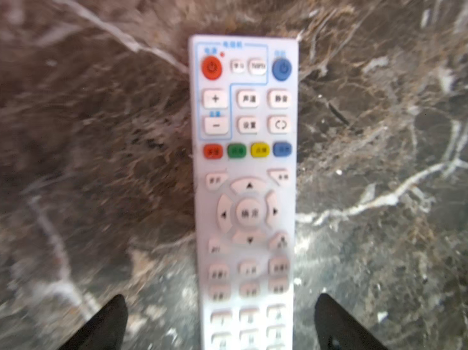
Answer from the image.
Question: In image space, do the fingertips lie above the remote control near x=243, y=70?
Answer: no

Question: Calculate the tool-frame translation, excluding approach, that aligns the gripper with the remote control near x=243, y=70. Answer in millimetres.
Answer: right 12 millimetres, up 87 millimetres

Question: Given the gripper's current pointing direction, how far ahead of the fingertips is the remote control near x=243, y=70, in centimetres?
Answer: 4.3 centimetres

